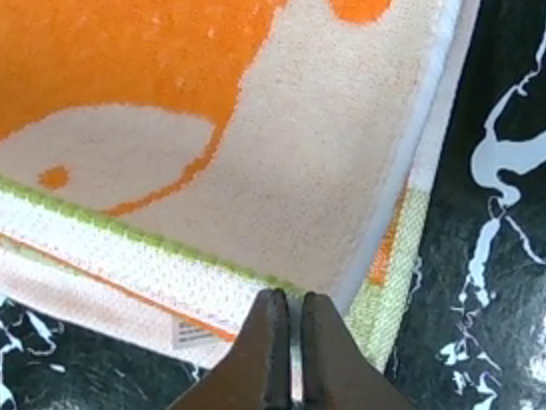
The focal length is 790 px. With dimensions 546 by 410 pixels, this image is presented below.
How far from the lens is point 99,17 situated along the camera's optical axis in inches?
9.04

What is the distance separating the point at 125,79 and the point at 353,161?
2.84 inches

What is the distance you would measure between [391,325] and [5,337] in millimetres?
152

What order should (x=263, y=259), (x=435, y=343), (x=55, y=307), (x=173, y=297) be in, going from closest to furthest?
(x=173, y=297) < (x=263, y=259) < (x=435, y=343) < (x=55, y=307)

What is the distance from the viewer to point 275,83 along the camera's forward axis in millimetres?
212

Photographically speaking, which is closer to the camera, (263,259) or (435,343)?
(263,259)

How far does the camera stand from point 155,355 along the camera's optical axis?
0.272 meters

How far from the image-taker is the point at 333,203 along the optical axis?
0.648 ft

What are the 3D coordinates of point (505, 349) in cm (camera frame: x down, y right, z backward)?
(4.1, 6.7, -22.2)

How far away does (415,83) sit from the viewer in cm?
19.9

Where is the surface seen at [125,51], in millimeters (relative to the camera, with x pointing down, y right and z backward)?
(-44, -42, -227)

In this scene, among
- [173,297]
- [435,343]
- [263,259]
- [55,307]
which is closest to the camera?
[173,297]

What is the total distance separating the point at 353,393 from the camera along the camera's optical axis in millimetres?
94

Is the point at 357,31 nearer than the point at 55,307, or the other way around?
the point at 357,31

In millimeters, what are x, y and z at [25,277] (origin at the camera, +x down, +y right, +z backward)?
(26, -88, -282)

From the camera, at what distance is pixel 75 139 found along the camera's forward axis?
22.2 centimetres

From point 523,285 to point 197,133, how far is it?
10.0cm

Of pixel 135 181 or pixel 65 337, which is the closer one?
pixel 135 181

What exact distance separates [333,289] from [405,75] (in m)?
0.060

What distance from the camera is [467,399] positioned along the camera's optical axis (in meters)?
0.230

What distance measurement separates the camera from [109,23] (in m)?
0.229

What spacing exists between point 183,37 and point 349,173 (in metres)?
0.063

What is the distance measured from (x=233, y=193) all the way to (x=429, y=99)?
0.183 feet
